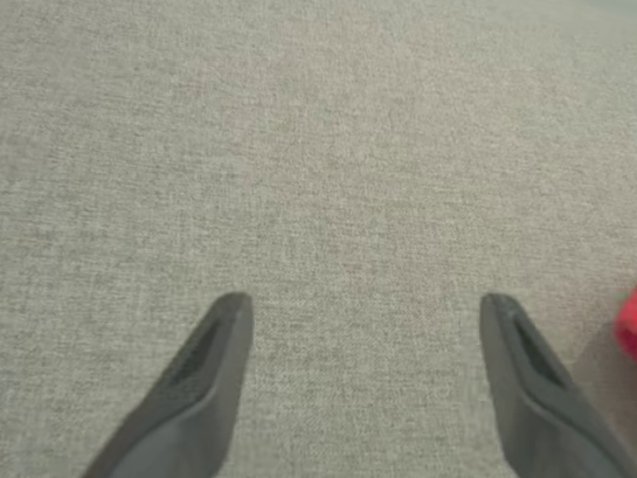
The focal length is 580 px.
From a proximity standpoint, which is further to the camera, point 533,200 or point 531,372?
point 533,200

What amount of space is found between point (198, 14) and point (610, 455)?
0.249 m

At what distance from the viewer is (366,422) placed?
156 mm

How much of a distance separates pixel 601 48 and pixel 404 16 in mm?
135

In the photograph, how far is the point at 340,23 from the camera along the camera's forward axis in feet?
0.932

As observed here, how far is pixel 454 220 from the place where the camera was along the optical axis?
0.687 ft

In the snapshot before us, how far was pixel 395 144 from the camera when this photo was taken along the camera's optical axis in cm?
23.0

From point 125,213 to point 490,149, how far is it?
149 mm

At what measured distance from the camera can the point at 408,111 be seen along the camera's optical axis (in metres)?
0.247

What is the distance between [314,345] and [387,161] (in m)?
0.087

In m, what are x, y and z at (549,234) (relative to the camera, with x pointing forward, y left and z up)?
(0.216, -0.089, 0.002)

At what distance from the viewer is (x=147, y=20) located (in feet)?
0.818

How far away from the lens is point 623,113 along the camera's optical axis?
0.956 feet

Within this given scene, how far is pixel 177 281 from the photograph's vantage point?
0.170m

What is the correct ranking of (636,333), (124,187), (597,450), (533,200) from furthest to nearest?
(533,200) → (124,187) → (636,333) → (597,450)

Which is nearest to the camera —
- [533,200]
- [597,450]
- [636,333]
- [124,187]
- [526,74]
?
[597,450]

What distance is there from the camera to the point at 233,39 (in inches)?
9.98

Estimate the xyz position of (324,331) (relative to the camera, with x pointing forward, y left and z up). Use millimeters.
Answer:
(170, -2, -28)

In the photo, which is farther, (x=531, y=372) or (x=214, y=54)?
(x=214, y=54)

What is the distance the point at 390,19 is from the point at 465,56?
43 mm

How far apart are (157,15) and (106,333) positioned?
0.155 meters

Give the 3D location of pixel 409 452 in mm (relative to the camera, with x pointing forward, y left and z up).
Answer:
(154, -25, -59)

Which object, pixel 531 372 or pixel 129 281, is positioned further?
pixel 129 281
